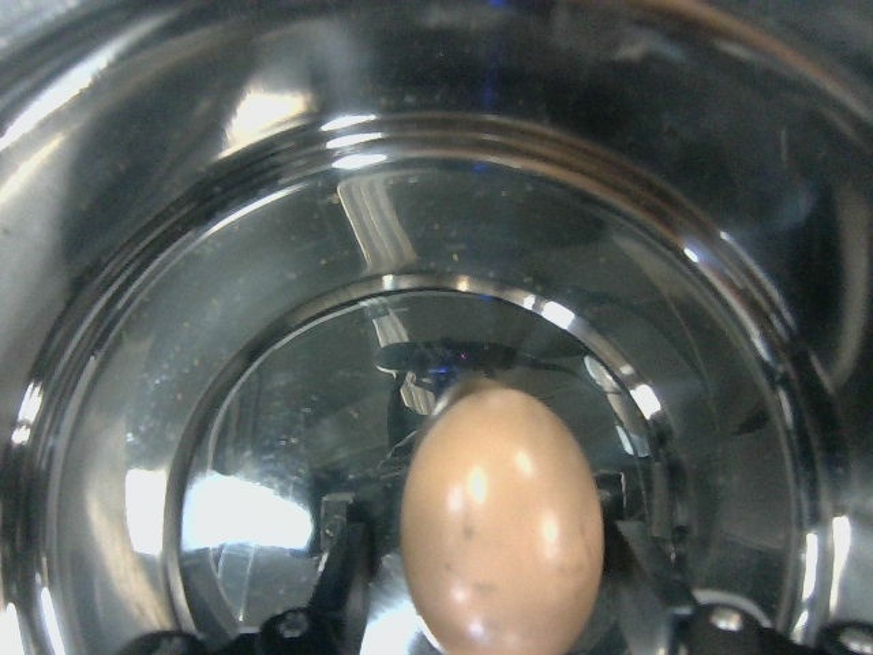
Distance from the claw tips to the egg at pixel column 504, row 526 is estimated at 3 centimetres.
